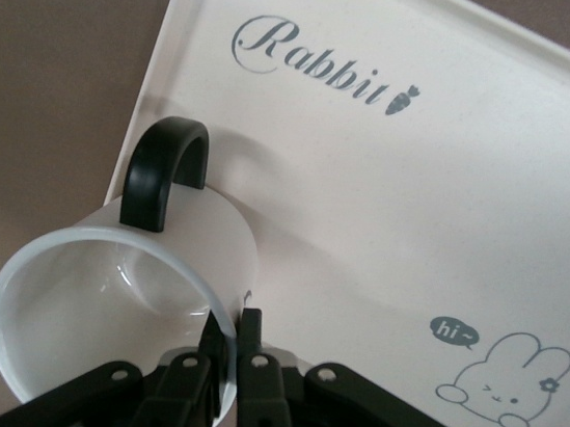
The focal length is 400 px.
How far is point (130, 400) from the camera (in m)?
0.11
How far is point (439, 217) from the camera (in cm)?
19.8
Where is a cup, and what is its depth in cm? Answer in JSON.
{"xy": [121, 285], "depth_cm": 20.6}
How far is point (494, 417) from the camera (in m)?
0.23
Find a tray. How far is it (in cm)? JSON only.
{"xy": [400, 139], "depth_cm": 18.8}
